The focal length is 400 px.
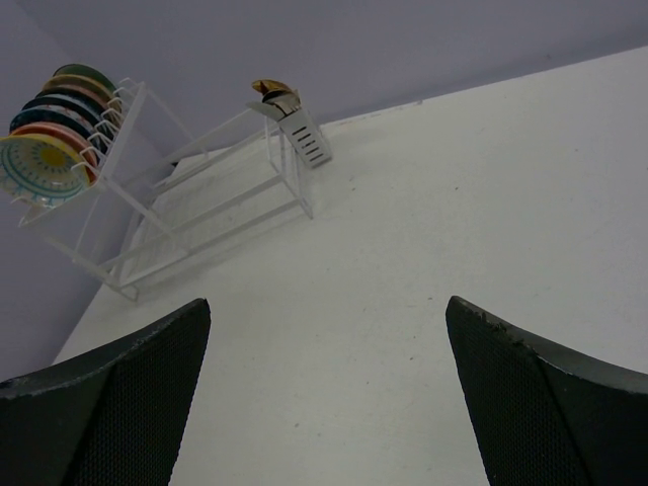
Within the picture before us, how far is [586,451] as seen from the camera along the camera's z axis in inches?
2.67

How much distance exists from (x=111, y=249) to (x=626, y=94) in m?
0.99

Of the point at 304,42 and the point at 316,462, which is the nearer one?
the point at 316,462

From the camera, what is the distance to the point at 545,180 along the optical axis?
501 mm

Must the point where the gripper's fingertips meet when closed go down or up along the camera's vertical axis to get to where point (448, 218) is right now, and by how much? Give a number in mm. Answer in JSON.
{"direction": "up", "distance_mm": 60}

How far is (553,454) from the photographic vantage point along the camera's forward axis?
0.08 metres

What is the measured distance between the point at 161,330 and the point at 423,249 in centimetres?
44.8

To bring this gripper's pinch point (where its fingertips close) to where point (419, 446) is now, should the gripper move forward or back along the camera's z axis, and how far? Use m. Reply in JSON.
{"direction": "forward", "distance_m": 0.237}

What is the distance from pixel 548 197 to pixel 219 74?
0.66 meters

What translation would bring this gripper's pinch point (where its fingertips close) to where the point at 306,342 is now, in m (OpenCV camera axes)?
(-0.032, 0.104, 0.370)

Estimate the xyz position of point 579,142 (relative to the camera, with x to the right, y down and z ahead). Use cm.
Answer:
(32.3, -14.0, 51.3)

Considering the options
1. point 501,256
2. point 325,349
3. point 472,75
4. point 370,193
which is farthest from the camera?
point 472,75

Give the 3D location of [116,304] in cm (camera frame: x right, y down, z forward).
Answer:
(-42.2, 10.8, 77.5)

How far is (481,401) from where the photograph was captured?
0.376ft

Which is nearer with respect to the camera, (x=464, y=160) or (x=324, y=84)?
(x=464, y=160)

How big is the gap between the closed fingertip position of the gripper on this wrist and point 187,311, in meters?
0.05

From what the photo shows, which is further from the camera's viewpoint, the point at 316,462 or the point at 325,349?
the point at 325,349

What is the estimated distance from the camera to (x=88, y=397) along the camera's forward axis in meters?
0.07

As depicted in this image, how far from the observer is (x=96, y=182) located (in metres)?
0.53

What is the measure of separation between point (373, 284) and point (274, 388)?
18.2 centimetres

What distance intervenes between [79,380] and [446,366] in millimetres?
399

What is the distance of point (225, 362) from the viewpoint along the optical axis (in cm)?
56.2

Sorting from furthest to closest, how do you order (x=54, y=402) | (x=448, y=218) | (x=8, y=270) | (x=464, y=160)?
(x=8, y=270) → (x=464, y=160) → (x=448, y=218) → (x=54, y=402)

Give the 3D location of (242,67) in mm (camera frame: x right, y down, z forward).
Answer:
(-178, -360, 784)

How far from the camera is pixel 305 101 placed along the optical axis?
81.3 cm

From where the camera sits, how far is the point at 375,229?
0.58 metres

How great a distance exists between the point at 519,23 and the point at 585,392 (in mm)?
697
